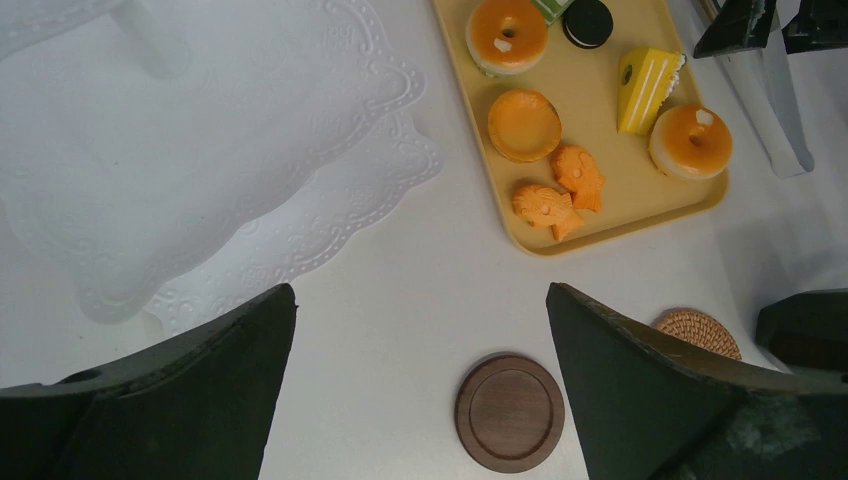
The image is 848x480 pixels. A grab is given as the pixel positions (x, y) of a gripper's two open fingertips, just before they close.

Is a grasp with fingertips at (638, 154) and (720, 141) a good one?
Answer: Yes

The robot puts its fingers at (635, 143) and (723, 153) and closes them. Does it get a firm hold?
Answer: Yes

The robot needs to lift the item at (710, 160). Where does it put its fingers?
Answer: [[667, 104], [690, 195]]

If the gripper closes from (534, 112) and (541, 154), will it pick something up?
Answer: No

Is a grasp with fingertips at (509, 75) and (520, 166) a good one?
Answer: No

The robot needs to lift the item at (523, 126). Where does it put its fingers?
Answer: [[481, 100], [553, 165]]

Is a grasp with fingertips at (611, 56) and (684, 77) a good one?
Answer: Yes

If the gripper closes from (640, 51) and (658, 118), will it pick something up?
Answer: No

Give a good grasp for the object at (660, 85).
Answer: [[616, 79], [682, 90]]

